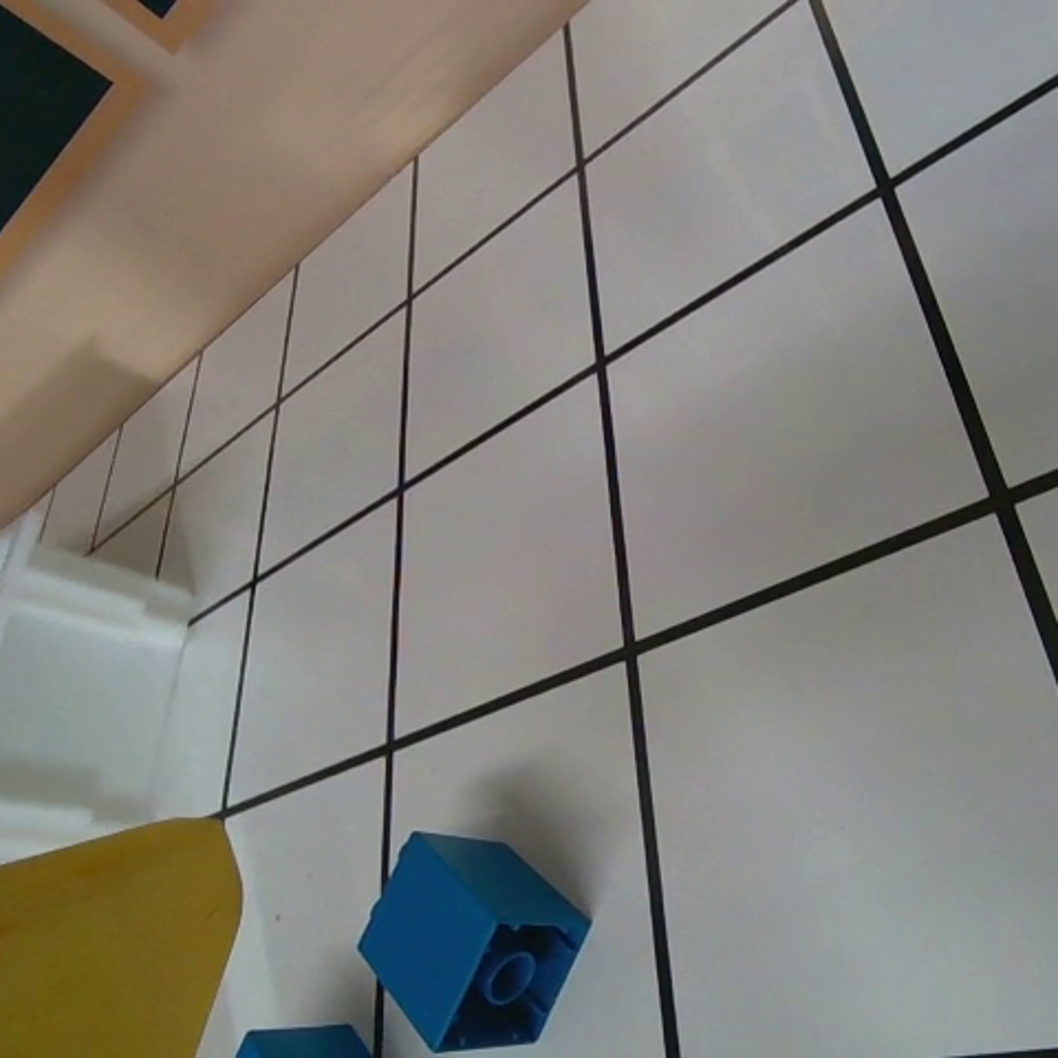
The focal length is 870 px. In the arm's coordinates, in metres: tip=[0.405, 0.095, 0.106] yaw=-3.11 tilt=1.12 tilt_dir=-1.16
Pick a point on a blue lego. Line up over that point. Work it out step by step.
Blue lego: at (472, 937)
Spot straight below the gripper: (973, 927)
Offset right in the image: about -0.100 m
Offset up in the image: about 0.003 m
Image right, in the arm's axes = (cos(yaw), sin(yaw)) = (cos(-3.11), sin(-3.11)) = (-1.000, -0.032)
Image up, in the arm's axes = (-sin(yaw), cos(yaw)) = (0.032, -1.000)
Move = offset right * image right + offset up * image up = -0.100 * (-1.000, -0.032) + 0.003 * (0.032, -1.000) = (0.100, 0.000) m
Target = tip + move = (0.405, 0.095) + (0.100, 0.000) = (0.505, 0.095) m
Length of the move = sqrt(0.100^2 + 0.000^2) = 0.100 m
Already lined up (within 0.02 m)? 0.100 >= 0.02, so no
